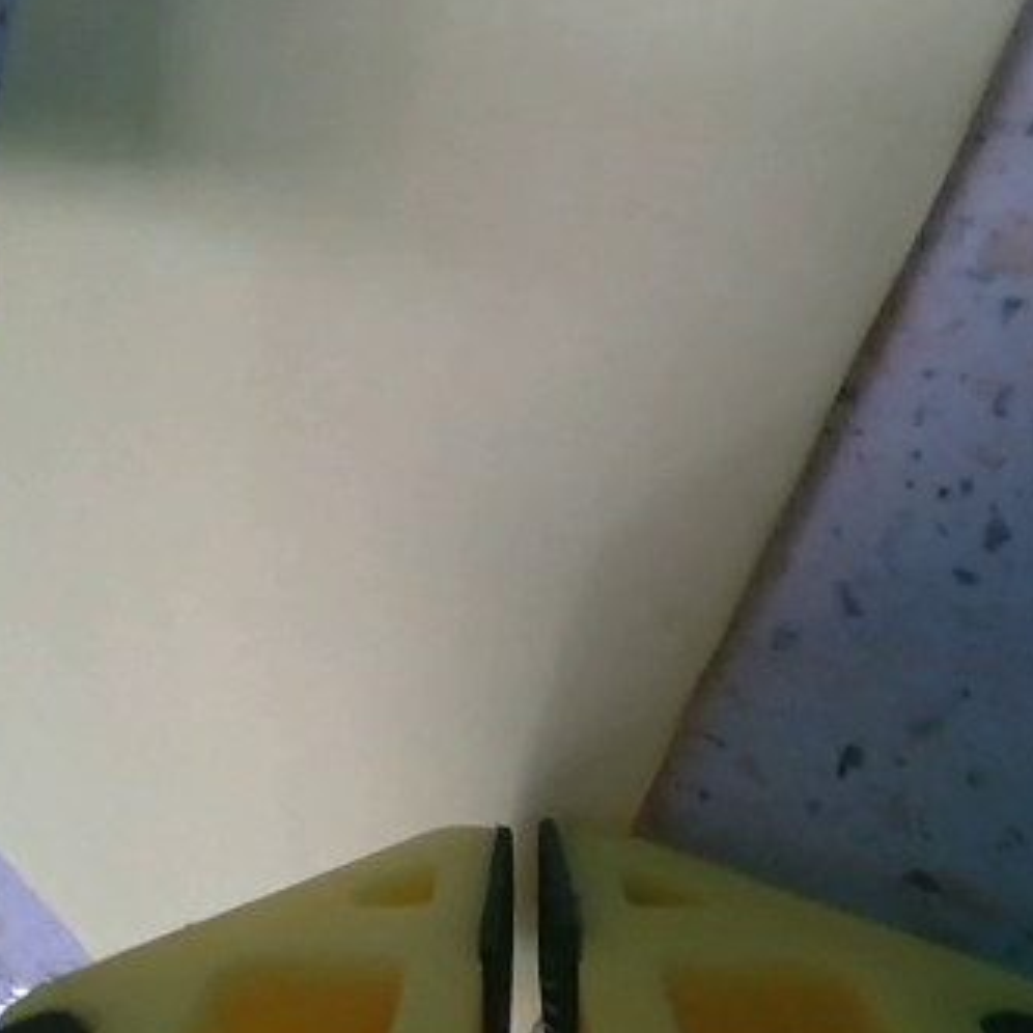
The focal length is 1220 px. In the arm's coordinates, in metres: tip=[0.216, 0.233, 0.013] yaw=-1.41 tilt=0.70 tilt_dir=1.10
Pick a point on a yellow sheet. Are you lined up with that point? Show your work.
Yellow sheet: pixel (508, 48)
Going straight down, the gripper lands at: (568, 860)
Offset right in the image ≈ -0.004 m
Offset up in the image ≈ 0.064 m
Image right, in the arm's axes = (cos(yaw), sin(yaw)) = (cos(-1.41), sin(-1.41)) = (0.160, -0.987)
Image up, in the arm's axes = (-sin(yaw), cos(yaw)) = (0.987, 0.160)
Move = offset right × image right + offset up × image up = -0.004 × (0.160, -0.987) + 0.064 × (0.987, 0.160) = (0.063, 0.014) m
Goal = tip + move = (0.216, 0.233) + (0.063, 0.014) = (0.279, 0.247) m
Distance to move = √(0.063² + 0.014²) = 0.065 m
Lined up (within 0.02 m)? 0.065 ≥ 0.02, so no
